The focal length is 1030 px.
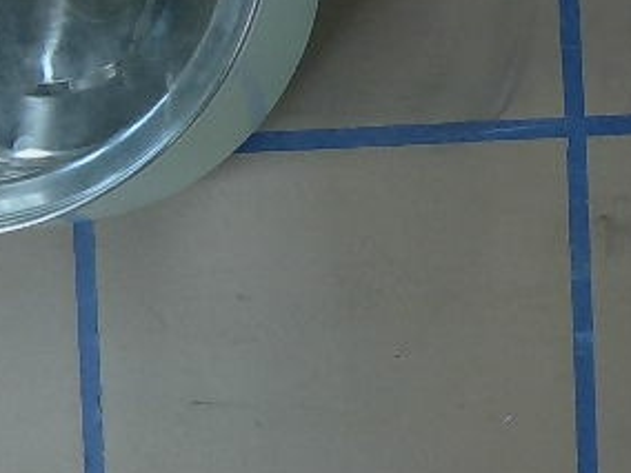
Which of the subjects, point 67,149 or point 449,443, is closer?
point 67,149

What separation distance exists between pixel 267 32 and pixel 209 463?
0.236 metres

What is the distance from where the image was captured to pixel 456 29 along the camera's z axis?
48.9 cm

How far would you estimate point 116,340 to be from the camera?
1.749 ft

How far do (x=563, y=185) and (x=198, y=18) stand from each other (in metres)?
0.191

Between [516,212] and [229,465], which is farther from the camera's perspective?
[229,465]

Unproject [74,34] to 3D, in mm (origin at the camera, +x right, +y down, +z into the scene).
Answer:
(-104, -88, 457)

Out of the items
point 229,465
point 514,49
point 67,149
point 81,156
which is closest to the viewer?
point 81,156

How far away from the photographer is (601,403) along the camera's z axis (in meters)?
0.502

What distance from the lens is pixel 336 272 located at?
20.19 inches

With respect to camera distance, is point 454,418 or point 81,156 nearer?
point 81,156

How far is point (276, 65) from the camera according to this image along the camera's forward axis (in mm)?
432

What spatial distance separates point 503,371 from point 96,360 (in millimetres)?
200

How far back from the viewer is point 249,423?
0.529 metres

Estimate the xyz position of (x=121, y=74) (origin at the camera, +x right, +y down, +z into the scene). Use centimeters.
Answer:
(-8.2, -7.0, 44.9)

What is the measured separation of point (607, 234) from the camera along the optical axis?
49.1 cm

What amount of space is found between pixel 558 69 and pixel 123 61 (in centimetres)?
20.2

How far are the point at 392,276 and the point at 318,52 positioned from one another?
116 millimetres

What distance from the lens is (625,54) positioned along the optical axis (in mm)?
478

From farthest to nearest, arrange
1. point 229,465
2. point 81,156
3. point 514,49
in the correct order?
point 229,465 > point 514,49 > point 81,156

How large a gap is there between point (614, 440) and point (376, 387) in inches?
4.72

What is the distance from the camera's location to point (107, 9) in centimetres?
45.1

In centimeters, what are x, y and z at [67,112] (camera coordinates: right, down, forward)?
(-10.5, -5.4, 45.6)
